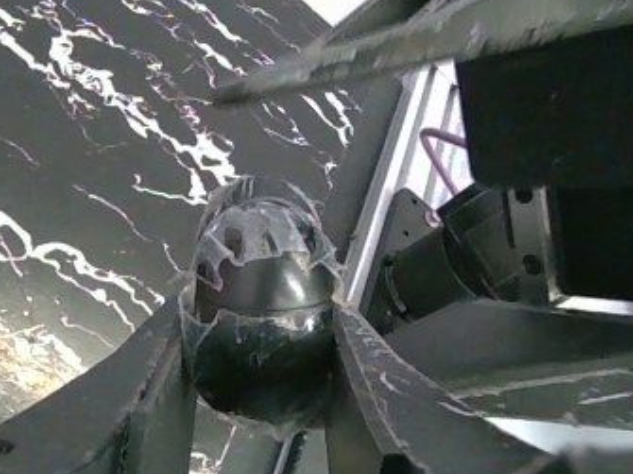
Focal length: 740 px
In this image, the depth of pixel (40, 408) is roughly 87 millimeters.
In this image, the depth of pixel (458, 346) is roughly 166 millimeters.
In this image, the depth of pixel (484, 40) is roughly 132 millimeters.
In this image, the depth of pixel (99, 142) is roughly 438 millimeters.
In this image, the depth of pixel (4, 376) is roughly 335 millimeters.
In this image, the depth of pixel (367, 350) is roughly 114 millimeters.
